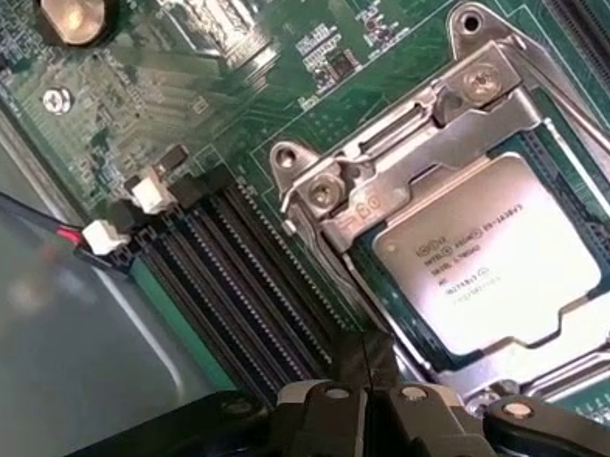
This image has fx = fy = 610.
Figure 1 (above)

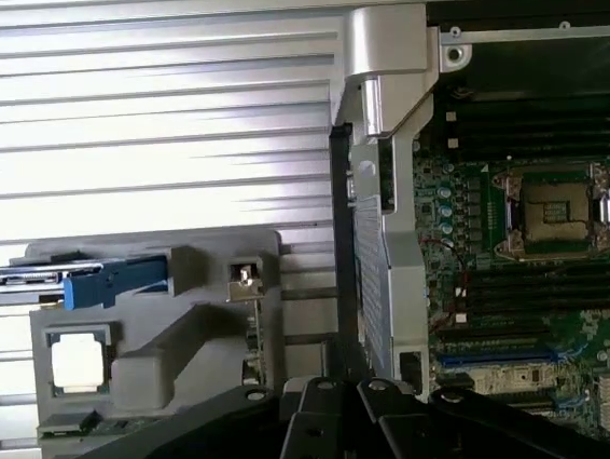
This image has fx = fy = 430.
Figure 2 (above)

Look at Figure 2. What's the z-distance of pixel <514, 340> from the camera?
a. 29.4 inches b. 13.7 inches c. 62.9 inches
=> b.
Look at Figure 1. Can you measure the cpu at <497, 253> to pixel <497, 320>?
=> 0.7 inches
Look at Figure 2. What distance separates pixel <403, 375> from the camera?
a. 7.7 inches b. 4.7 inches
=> a.
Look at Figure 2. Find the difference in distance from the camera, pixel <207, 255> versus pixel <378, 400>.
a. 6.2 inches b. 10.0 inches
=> b.
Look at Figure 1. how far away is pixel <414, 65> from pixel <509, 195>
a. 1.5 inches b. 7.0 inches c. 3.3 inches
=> a.
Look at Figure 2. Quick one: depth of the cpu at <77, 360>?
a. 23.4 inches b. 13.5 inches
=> b.
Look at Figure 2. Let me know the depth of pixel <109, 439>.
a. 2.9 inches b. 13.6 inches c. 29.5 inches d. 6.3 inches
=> b.
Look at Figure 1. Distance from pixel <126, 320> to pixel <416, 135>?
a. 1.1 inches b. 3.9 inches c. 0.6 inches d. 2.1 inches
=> b.
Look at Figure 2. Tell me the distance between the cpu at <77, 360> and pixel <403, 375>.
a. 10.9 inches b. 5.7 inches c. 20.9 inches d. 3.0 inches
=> a.
